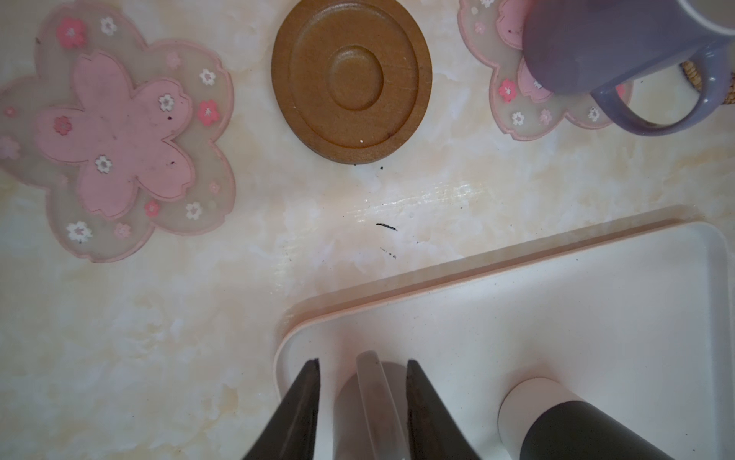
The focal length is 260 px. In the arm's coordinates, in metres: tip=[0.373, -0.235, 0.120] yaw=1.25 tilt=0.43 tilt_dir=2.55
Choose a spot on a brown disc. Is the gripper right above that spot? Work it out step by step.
Brown disc: at (350, 64)
Where the gripper would land: (346, 288)
Gap right in the picture ≈ 0.004 m
Gap up in the picture ≈ 0.150 m
Picture right, in the arm's axes = (cos(yaw), sin(yaw)) = (cos(1.25), sin(1.25)) = (0.315, 0.949)
Picture up, in the arm's axes = (-sin(yaw), cos(yaw)) = (-0.949, 0.315)
Move = gap right * picture right + gap up * picture up = 0.004 * (0.315, 0.949) + 0.150 * (-0.949, 0.315) = (-0.141, 0.051) m
Goal = tip + move = (0.373, -0.235) + (-0.141, 0.051) = (0.232, -0.184) m
Distance to move = sqrt((-0.141)^2 + 0.051^2) = 0.150 m
Lined up (within 0.02 m)? 0.150 >= 0.02, so no
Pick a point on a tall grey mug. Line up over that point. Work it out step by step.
Tall grey mug: at (593, 43)
Where the gripper would land: (346, 288)
Gap right in the picture ≈ 0.141 m
Gap up in the picture ≈ 0.145 m
Picture right, in the arm's axes = (cos(yaw), sin(yaw)) = (cos(1.25), sin(1.25)) = (0.315, 0.949)
Picture up, in the arm's axes = (-sin(yaw), cos(yaw)) = (-0.949, 0.315)
Move = gap right * picture right + gap up * picture up = 0.141 * (0.315, 0.949) + 0.145 * (-0.949, 0.315) = (-0.093, 0.179) m
Goal = tip + move = (0.373, -0.235) + (-0.093, 0.179) = (0.280, -0.056) m
Distance to move = sqrt((-0.093)^2 + 0.179^2) = 0.202 m
Lined up already (within 0.02 m)? 0.202 >= 0.02, so no
